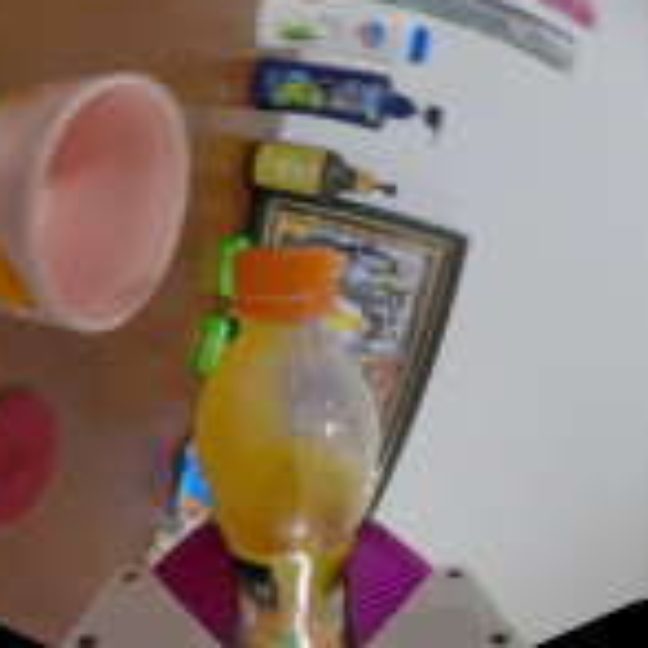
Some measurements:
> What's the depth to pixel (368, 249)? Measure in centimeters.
61.8 centimeters.
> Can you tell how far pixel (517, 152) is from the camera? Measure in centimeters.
The camera is 61.1 centimeters from pixel (517, 152).
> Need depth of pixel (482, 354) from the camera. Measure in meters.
Roughly 0.716 meters from the viewpoint.
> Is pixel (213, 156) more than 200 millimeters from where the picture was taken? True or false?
true
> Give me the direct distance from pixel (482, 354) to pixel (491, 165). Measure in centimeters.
That's roughly 36.7 centimeters.
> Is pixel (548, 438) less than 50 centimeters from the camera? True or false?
false
